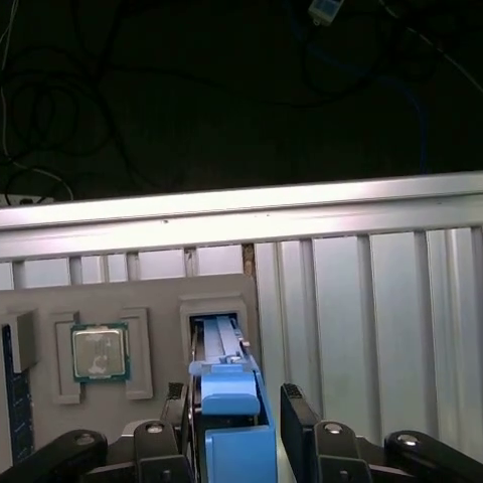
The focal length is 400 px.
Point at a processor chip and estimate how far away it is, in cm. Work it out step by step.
Pixel: (99, 352)
Opposite edges: (71, 354), (126, 351)
Apparent size = sqrt((126 - 71)**2 + (354 - 351)**2) = 55 px
True size ~ 3.6 cm
Depth = focal length * true size / apparent size = 400 * 3.6 / 55 = 26.2 cm
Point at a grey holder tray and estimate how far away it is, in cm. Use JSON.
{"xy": [40, 312], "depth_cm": 26.3}
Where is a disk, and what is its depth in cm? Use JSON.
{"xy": [226, 352], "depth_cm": 16.1}
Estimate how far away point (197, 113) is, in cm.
109.7
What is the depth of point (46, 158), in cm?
110.6
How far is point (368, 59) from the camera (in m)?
1.10
